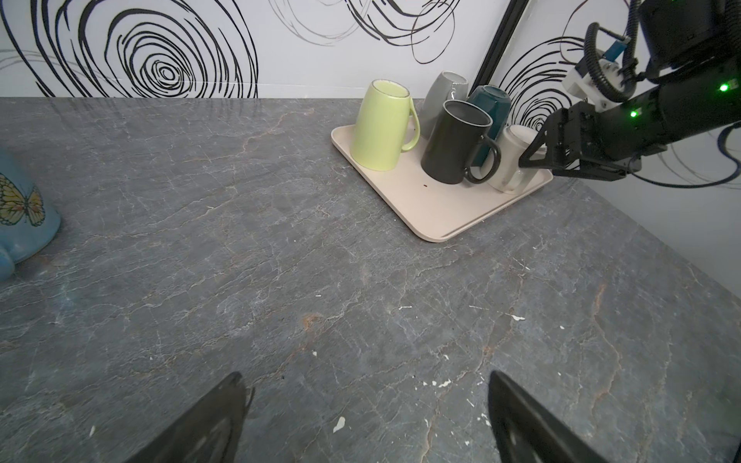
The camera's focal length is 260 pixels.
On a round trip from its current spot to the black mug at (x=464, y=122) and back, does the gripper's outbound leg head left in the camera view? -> No
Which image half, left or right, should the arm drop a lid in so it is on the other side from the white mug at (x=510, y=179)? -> Left
